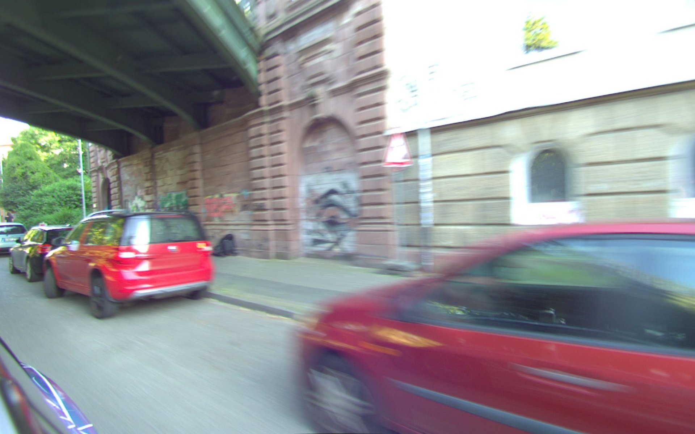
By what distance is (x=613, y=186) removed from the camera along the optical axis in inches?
218

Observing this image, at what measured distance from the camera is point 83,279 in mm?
5947

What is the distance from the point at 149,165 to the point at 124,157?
10.8ft

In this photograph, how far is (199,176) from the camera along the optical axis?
43.7 feet

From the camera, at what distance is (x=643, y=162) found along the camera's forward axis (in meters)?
5.36

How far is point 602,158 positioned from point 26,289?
11.8 meters

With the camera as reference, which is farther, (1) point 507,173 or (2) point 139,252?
(1) point 507,173

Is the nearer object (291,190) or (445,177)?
(445,177)

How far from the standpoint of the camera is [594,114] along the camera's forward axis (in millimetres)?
5700

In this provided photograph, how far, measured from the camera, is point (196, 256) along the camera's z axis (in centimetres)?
617

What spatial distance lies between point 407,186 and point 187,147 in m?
9.56

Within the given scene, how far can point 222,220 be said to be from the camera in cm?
1239

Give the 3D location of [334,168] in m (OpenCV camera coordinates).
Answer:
(-0.20, -1.22, 9.60)

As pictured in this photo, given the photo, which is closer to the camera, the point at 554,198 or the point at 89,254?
the point at 89,254

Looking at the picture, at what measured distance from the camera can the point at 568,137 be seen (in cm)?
593

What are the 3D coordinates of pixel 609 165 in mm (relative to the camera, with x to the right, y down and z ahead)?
(4150, -766, 5616)

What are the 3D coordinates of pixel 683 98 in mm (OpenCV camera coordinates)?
(4820, -1607, 5100)

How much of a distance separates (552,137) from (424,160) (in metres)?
2.29

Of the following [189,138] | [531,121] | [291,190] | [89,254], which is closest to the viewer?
[89,254]

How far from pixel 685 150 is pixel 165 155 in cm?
1604

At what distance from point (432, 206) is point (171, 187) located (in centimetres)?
1187

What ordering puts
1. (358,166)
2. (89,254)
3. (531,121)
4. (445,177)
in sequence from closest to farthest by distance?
1. (89,254)
2. (531,121)
3. (445,177)
4. (358,166)

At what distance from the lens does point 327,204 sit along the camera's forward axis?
9.84 m
